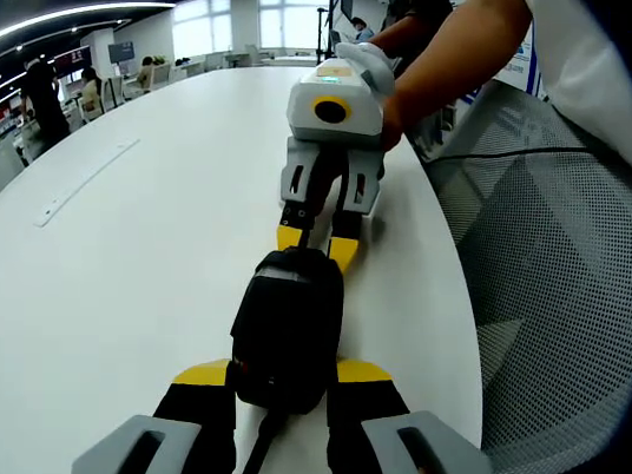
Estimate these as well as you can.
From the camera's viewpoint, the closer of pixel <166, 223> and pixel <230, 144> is pixel <166, 223>.
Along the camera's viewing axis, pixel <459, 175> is 0.314 meters out.
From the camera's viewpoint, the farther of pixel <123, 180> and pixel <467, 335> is pixel <123, 180>.
